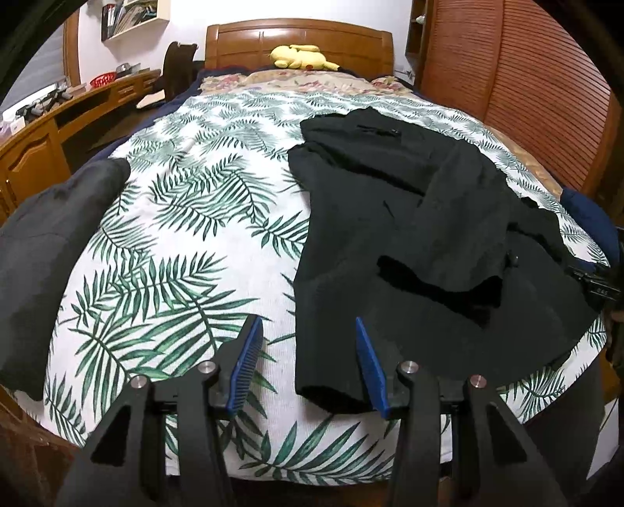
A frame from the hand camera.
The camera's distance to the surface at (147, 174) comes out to 12 inches.
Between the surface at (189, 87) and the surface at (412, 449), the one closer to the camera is the surface at (412, 449).
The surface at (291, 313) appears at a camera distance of 6 inches.
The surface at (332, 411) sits 4 inches from the camera.
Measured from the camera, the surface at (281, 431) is 4 inches away.
